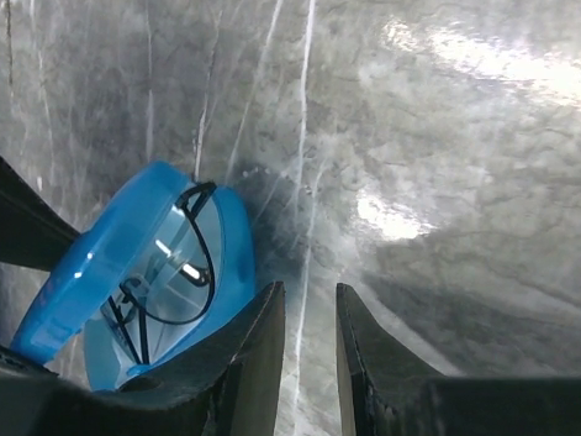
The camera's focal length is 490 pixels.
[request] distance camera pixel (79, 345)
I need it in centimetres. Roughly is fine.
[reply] The depth is 36 cm.
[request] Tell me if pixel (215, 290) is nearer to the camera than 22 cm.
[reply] Yes.
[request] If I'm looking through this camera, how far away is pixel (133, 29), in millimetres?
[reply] It's 230 mm away.
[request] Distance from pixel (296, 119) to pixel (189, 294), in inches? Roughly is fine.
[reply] Roughly 3 in.
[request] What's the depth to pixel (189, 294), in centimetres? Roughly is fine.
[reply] That's 17 cm.
